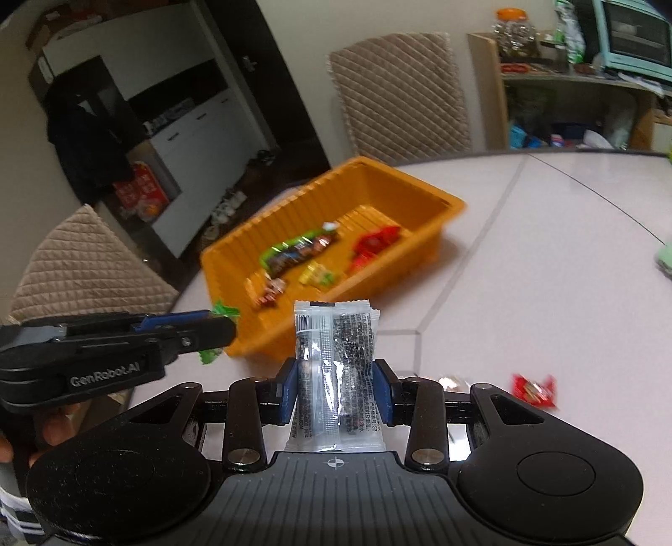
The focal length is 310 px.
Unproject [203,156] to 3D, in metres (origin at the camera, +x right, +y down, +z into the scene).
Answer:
(-1.075, -1.086, 2.239)

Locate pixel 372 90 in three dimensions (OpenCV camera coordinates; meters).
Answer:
(0.128, -0.681, 0.913)

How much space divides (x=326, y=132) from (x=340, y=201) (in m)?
1.057

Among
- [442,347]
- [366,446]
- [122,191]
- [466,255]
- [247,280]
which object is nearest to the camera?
[366,446]

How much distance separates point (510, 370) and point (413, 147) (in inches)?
39.19

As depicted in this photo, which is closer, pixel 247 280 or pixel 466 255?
pixel 466 255

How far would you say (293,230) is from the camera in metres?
0.436

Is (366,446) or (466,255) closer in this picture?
(366,446)

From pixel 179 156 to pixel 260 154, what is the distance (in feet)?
3.303

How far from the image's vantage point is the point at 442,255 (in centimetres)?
34.9

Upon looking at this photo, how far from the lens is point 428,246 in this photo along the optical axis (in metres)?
0.323

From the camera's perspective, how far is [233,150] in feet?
8.437

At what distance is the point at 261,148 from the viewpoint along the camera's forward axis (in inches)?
115.78

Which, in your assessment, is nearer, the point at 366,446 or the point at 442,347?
the point at 366,446

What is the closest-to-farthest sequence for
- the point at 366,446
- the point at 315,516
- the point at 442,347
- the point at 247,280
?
1. the point at 315,516
2. the point at 366,446
3. the point at 442,347
4. the point at 247,280

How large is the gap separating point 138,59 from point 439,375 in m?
2.662

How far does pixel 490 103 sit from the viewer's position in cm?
84.0

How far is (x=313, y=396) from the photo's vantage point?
13.1 cm

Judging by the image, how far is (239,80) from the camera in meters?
2.461

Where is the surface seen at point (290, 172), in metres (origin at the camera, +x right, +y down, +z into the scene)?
(-0.378, -1.000, 2.547)

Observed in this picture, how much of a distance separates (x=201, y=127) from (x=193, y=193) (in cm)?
60.3

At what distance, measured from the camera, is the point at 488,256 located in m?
0.322

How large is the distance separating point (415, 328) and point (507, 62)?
952 mm
